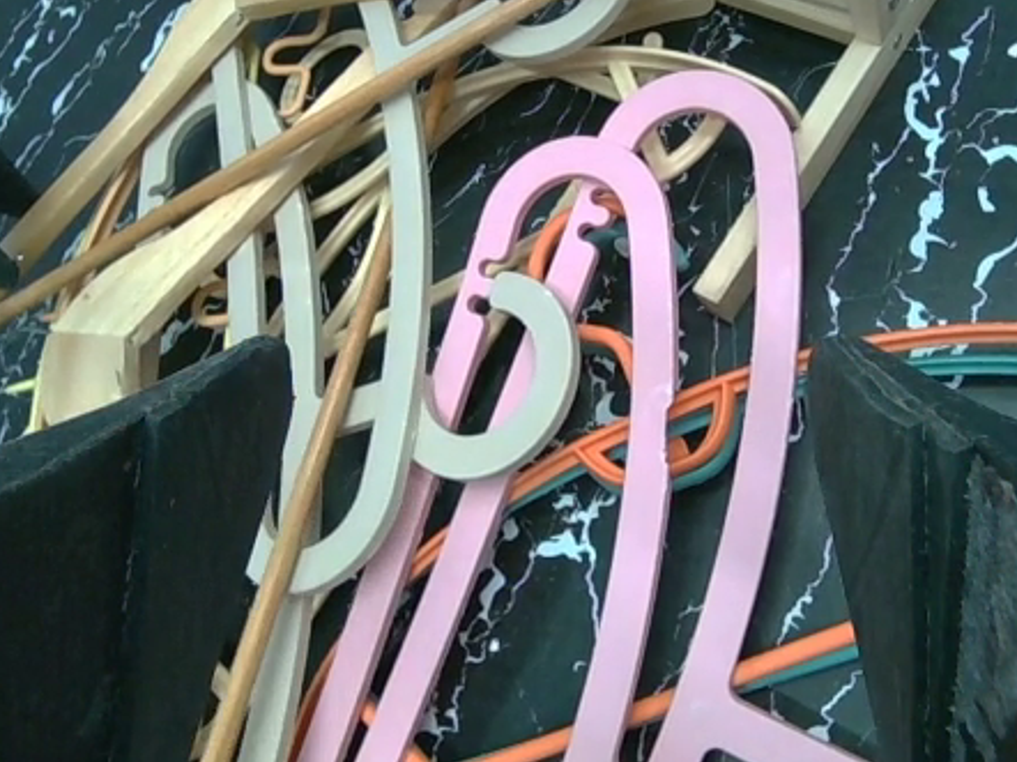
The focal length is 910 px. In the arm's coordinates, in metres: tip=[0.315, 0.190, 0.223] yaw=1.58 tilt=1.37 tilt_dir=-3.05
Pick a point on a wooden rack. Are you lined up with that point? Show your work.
Wooden rack: at (868, 1)
Spot straight below the gripper: (767, 526)
Gap right in the picture ≈ 0.062 m
Gap up in the picture ≈ 0.183 m
Picture right, in the arm's axes = (cos(yaw), sin(yaw)) = (cos(1.58), sin(1.58)) = (-0.009, 1.000)
Picture up, in the arm's axes = (-sin(yaw), cos(yaw)) = (-1.000, -0.009)
Move = gap right * picture right + gap up * picture up = 0.062 * (-0.009, 1.000) + 0.183 * (-1.000, -0.009) = (-0.184, 0.060) m
Target = tip + move = (0.315, 0.190) + (-0.184, 0.060) = (0.131, 0.250) m
Length of the move = sqrt((-0.184)^2 + 0.060^2) = 0.194 m
Lined up (within 0.02 m)? 0.194 >= 0.02, so no
